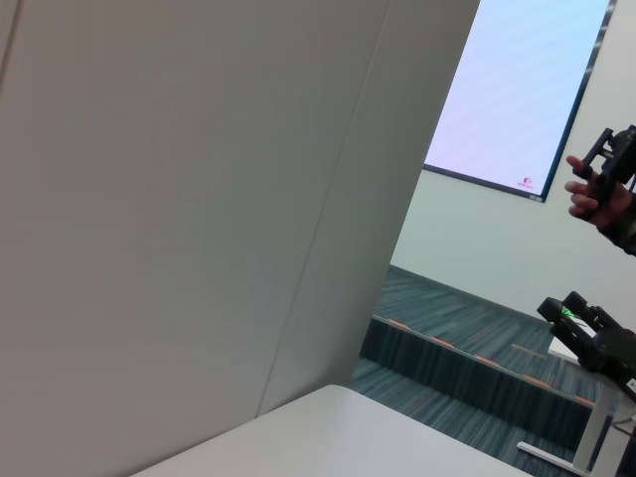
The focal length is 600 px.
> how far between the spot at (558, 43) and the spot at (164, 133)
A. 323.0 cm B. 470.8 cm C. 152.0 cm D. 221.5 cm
B.
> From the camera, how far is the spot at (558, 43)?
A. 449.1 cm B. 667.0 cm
A.
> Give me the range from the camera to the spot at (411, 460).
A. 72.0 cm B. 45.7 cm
A.
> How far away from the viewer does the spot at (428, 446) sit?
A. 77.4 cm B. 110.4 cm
A.
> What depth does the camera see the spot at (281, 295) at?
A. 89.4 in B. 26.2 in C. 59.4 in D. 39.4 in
B.
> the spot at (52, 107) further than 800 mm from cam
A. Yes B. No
B.
